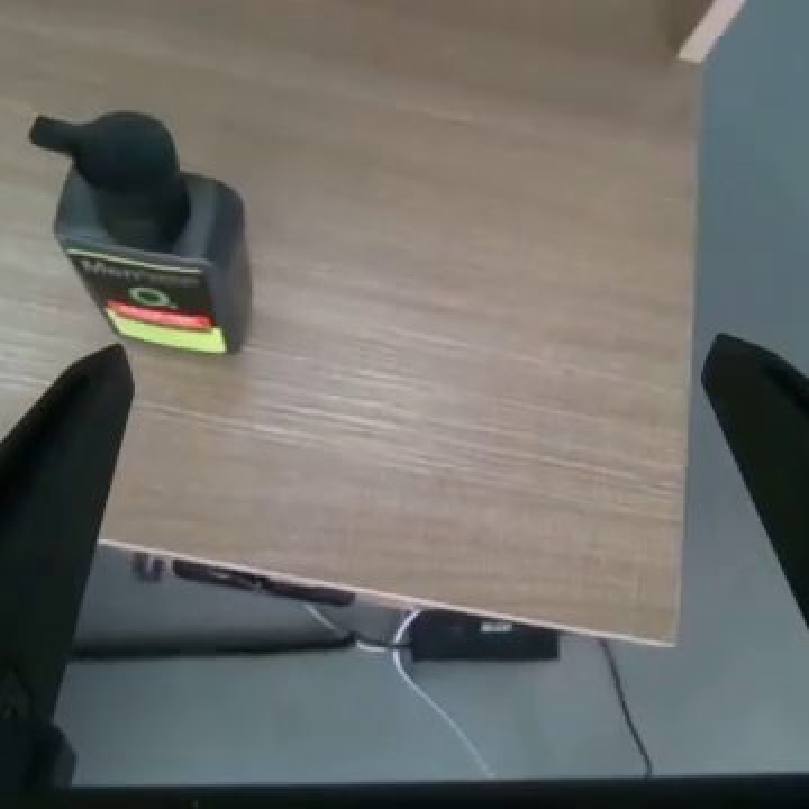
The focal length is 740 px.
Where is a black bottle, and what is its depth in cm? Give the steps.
Pixel: (147, 216)
Opposite edges: (58, 242), (244, 224)
Span in pixels = √((244 − 58)² + (242 − 224)²) = 187 px
True span ≈ 6.7 cm
Depth = focal length × true span / span in pixels = 740 × 6.7 / 187 = 26.5 cm
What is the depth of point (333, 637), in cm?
100.8
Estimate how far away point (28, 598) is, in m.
0.084
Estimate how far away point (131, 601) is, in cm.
100.3
